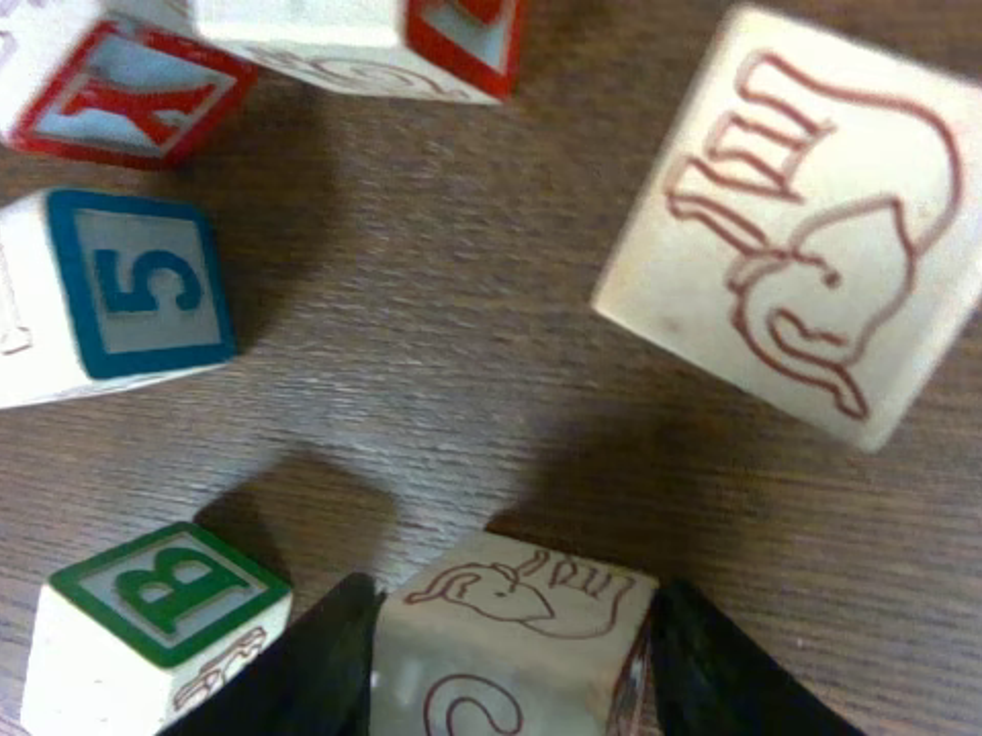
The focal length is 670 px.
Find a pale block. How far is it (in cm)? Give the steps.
Pixel: (858, 174)
Edge pixels: (753, 394), (911, 64)
Apparent size = sqrt((911 - 753)^2 + (394 - 64)^2) = 366 px
True size ≈ 3.1 cm
Distance = focal length * true size / apparent size = 670 * 3.1 / 366 = 5.7 cm
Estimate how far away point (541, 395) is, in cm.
10.3
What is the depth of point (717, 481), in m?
0.095
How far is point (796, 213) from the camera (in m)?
0.059
